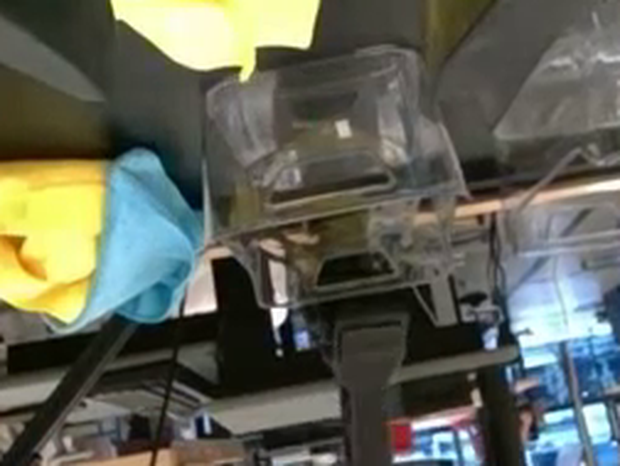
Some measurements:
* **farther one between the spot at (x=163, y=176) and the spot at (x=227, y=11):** The spot at (x=163, y=176)
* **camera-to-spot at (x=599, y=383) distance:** 523.9cm
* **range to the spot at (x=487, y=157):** 73.0cm
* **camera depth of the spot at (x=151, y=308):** 72.9cm
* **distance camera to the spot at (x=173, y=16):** 30.7cm
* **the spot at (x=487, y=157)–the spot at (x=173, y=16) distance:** 47.7cm
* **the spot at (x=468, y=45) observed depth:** 8.4cm
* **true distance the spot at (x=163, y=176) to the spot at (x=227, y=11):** 30.8cm
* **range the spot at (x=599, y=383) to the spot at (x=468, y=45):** 558.2cm
